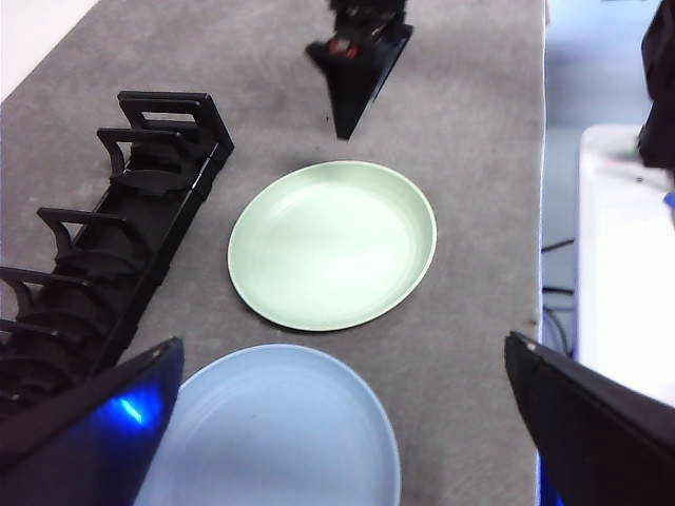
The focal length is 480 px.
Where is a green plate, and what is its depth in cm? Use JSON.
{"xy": [333, 242], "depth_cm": 47.7}
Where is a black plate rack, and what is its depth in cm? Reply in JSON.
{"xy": [71, 331], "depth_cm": 42.9}
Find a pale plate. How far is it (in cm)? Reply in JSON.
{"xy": [277, 426], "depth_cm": 37.8}
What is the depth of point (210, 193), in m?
0.551
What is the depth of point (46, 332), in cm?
38.3
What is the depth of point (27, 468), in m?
0.075
